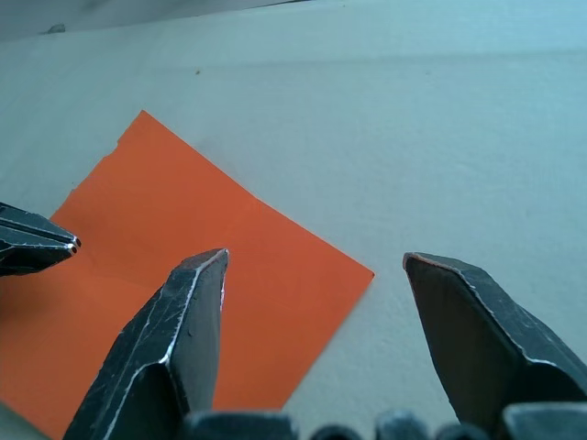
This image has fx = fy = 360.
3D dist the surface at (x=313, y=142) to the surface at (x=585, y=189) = 0.118 m.
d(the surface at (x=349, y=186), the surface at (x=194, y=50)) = 0.174 m.
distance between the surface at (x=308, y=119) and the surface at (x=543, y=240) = 0.124 m.
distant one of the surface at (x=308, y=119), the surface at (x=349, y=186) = The surface at (x=308, y=119).
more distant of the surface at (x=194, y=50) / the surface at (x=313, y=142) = The surface at (x=194, y=50).
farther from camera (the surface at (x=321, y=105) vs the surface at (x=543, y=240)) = The surface at (x=321, y=105).
